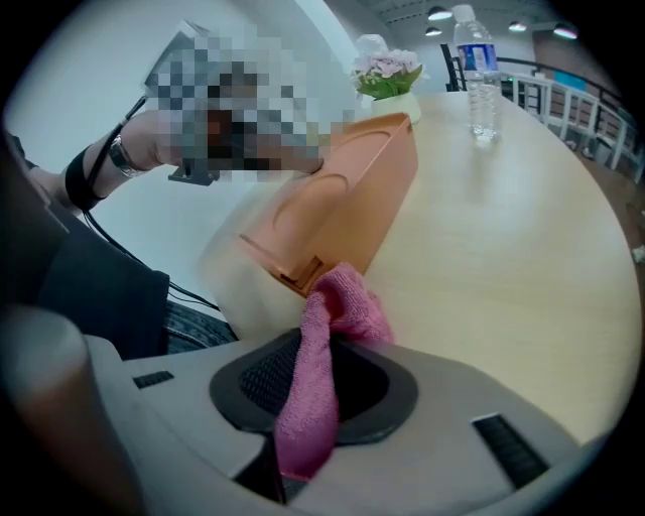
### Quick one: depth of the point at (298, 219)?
about 5.2 in

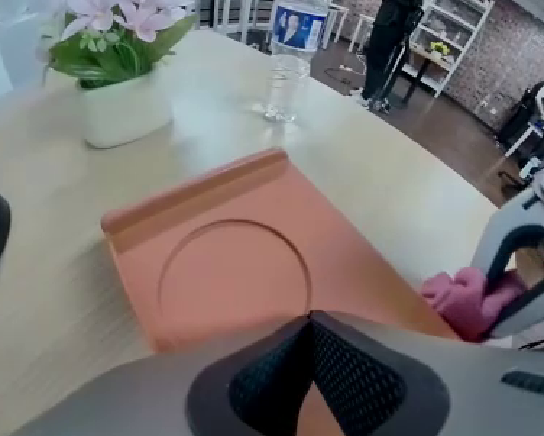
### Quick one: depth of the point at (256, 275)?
about 5.1 in

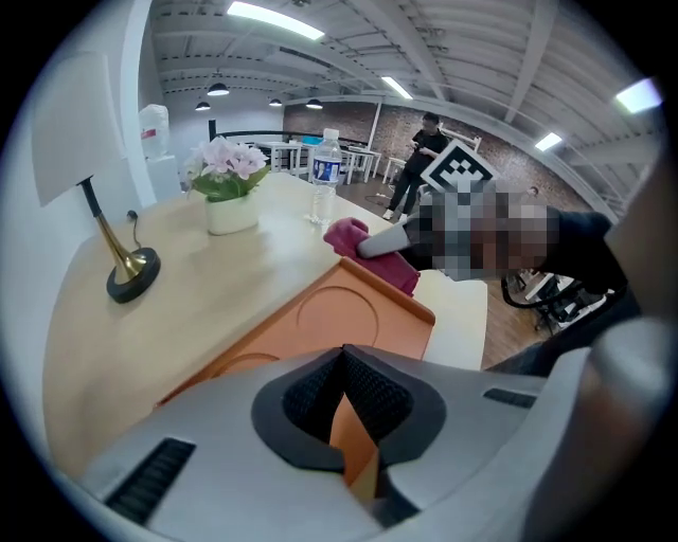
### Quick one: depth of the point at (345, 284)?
about 7.3 in

